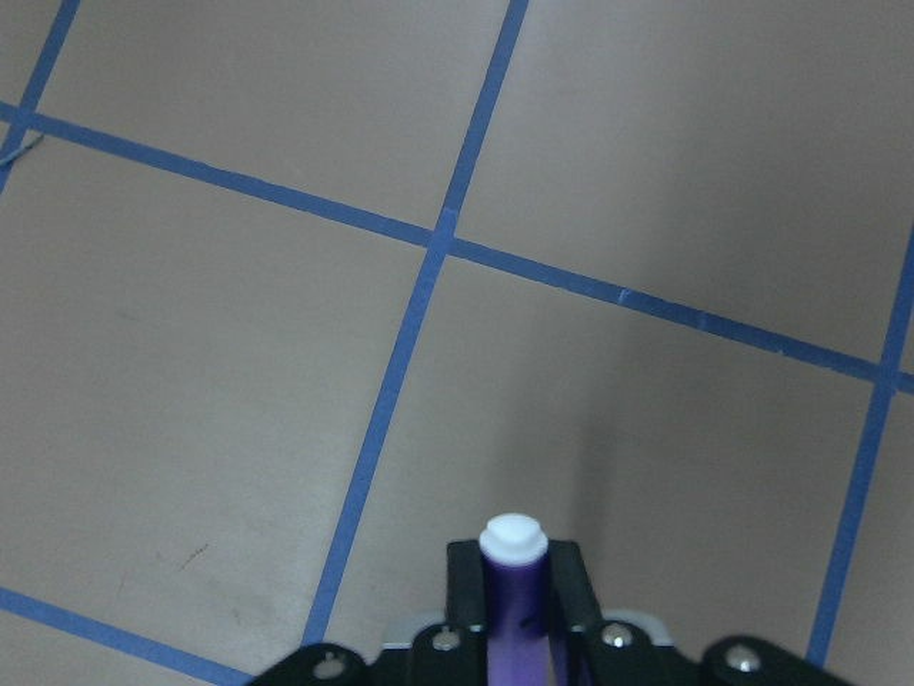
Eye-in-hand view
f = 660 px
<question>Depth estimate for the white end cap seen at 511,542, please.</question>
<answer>145 mm.</answer>
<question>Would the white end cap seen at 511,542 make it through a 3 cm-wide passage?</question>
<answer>Yep.</answer>
